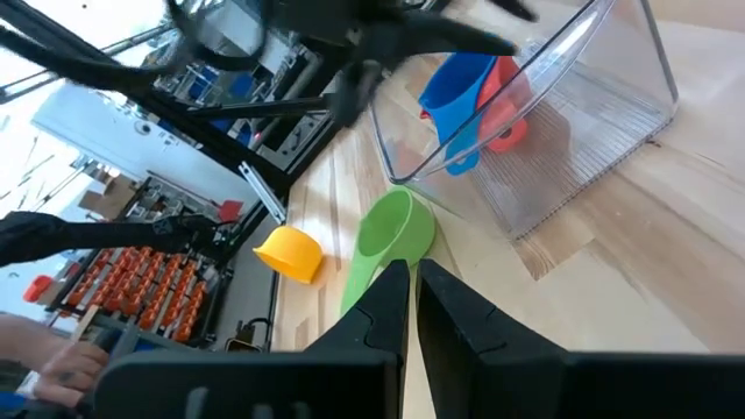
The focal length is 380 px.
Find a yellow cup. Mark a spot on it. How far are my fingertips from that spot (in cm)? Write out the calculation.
Where the fingertips would meet: pixel (412, 275), depth ~ 10.9 cm
Yellow cup: pixel (291, 254), depth ~ 44.9 cm
Ahead = object depth - fingertip depth = 44.9 - 10.9 = 34.0 cm
Right of the fingertips ~ -11.1 cm
Down from the fingertips ~ 3.3 cm
Total distance = sqrt(ahead**2 + right**2 + down**2) = sqrt(34.0**2 + (-11.1)**2 + 3.3**2) = 35.9 cm
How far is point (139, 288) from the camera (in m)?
3.454
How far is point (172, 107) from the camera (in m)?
0.681
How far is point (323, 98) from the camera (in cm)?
72.3
